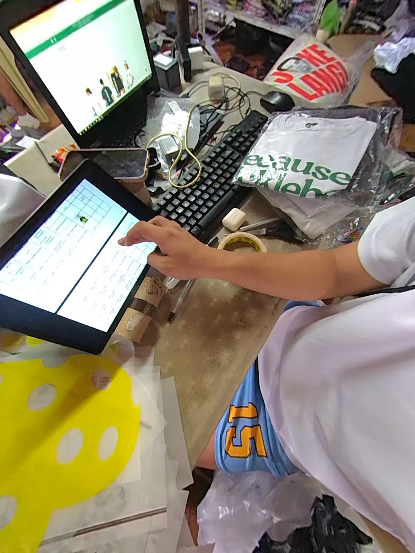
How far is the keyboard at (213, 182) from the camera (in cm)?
42.0
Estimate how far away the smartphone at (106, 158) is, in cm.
31.6
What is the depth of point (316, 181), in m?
0.346
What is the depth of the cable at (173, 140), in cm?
45.0
